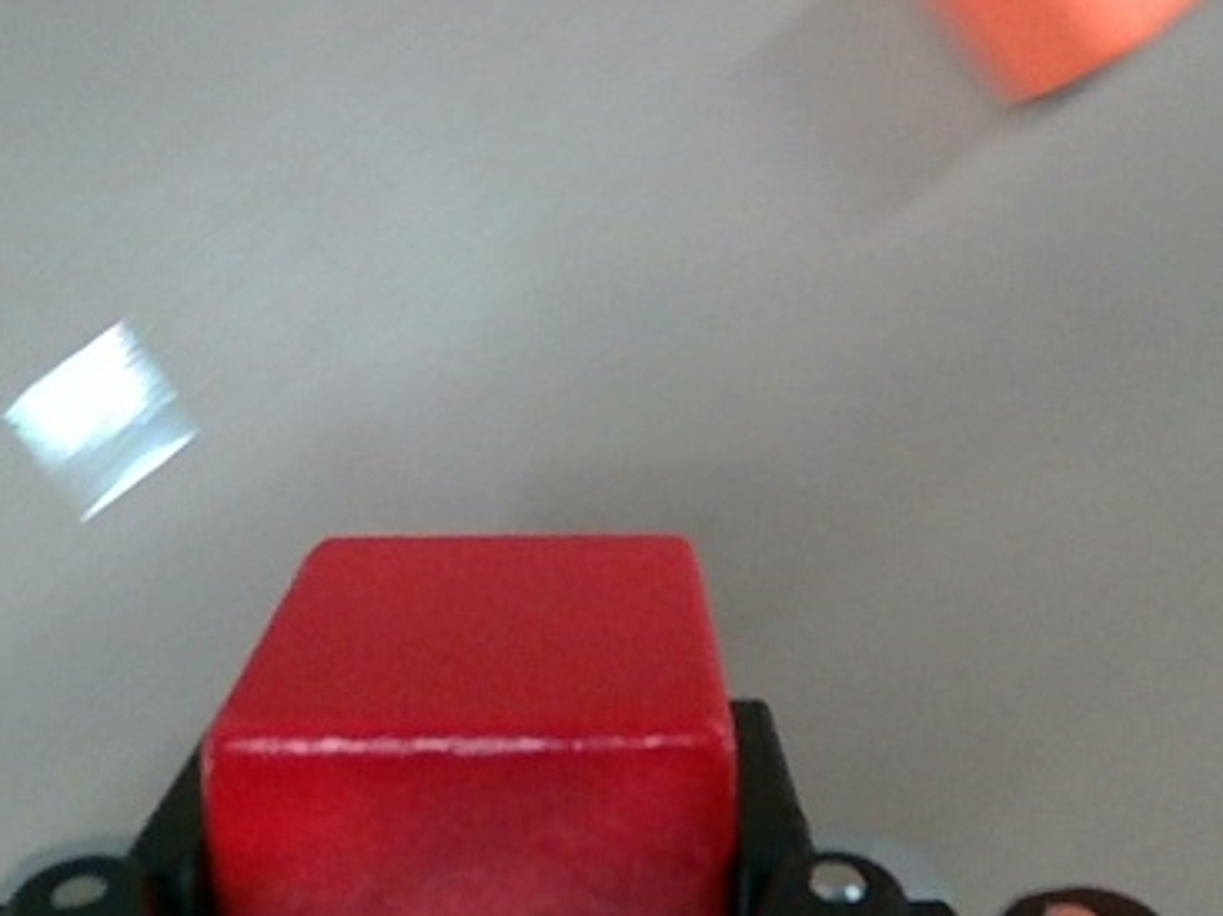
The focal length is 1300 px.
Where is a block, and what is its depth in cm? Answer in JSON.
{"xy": [476, 783], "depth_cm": 11.7}
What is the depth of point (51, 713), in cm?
27.0
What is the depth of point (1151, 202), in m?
0.313
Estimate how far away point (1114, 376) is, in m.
0.307
